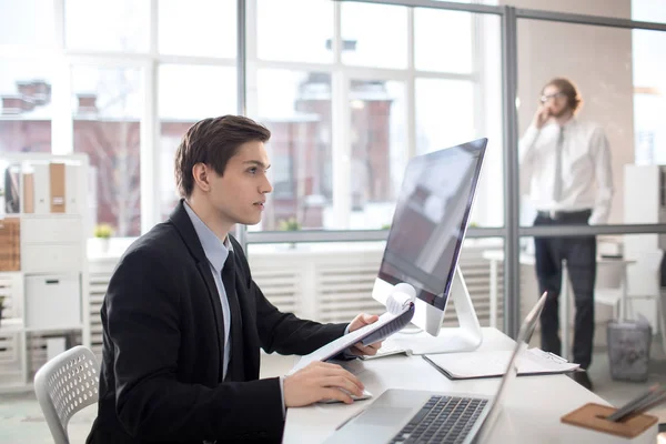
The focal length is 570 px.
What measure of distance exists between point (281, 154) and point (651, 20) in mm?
2658

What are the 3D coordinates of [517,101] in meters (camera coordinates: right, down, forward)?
(0.93, -0.61, 2.88)

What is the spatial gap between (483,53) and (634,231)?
1532 millimetres

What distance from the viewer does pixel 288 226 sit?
13.5ft

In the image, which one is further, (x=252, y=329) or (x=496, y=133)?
(x=496, y=133)

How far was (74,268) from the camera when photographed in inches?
144

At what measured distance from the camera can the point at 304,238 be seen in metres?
2.56

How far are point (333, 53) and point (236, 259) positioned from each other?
2.85m

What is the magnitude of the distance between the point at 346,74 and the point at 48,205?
2192mm

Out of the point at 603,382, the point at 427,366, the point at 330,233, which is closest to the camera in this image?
the point at 427,366

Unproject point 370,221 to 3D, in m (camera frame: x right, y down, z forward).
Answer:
(0.30, 0.00, 4.59)

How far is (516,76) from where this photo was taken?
286cm

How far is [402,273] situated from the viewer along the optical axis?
149 centimetres

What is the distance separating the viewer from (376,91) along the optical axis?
4.49 m

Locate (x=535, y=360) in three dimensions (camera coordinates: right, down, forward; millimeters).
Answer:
(461, 314, 1296)

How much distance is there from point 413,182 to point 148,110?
3.26 metres

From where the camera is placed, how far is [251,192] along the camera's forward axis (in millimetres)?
1298

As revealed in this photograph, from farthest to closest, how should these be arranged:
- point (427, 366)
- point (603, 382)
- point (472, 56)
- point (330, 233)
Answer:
point (472, 56)
point (603, 382)
point (330, 233)
point (427, 366)

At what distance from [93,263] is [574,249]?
3126 millimetres

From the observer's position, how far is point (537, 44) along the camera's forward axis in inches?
119

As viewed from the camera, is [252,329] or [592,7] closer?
[252,329]

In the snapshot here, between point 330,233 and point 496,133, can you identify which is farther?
point 496,133

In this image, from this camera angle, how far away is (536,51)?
3020 mm
